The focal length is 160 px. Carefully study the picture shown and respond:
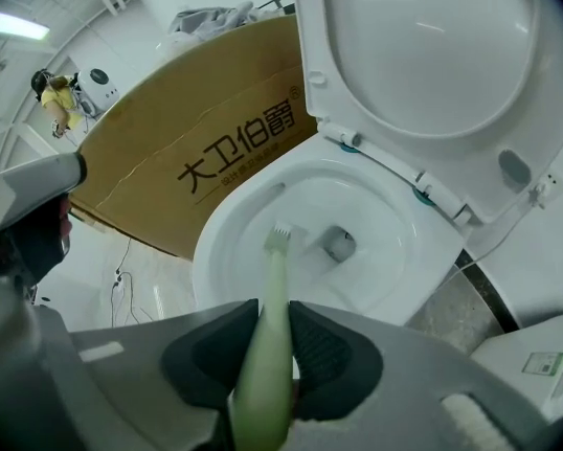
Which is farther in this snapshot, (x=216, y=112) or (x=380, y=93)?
(x=216, y=112)

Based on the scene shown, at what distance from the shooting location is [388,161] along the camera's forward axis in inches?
8.88

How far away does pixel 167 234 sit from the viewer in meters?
0.398

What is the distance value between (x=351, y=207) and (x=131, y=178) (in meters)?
0.484

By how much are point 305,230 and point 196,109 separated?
358 mm

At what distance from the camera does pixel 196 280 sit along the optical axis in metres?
0.244

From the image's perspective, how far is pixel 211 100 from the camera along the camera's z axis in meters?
0.250

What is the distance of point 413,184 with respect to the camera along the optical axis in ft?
0.653

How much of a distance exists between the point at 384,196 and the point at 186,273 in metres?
0.863

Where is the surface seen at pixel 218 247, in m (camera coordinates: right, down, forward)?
(-0.117, 0.041, 0.280)

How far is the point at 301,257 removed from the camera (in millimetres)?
383

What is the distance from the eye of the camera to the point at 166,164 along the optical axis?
0.284 meters

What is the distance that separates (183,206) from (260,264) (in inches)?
9.93

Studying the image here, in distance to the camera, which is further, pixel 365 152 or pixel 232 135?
pixel 232 135

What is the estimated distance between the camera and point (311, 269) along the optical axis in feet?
1.235

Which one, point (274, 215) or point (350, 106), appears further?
point (274, 215)

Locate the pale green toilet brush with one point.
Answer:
(265,361)

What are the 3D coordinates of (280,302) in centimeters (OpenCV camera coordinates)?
(0.0, 5.9, 11.4)
